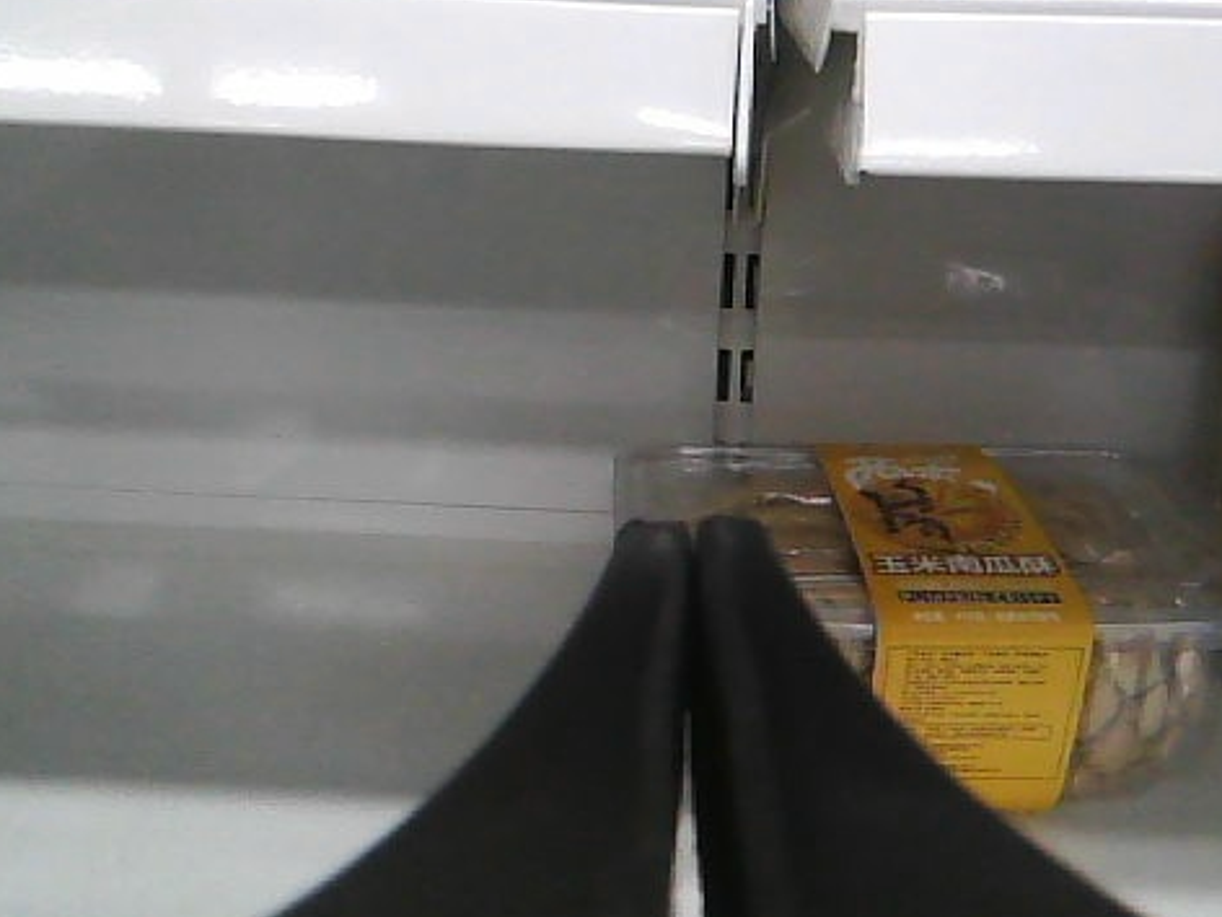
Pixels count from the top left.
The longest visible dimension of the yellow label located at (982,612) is 14.8 cm.
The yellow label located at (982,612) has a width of 7.4 cm.
